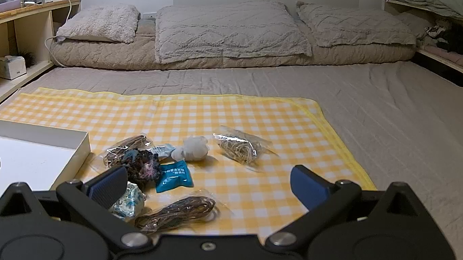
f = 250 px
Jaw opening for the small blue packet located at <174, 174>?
5.7 centimetres
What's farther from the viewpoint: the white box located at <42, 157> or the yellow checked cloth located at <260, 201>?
the white box
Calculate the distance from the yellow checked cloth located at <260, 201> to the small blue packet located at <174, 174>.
15.8 centimetres
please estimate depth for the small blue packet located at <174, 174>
43.5 centimetres
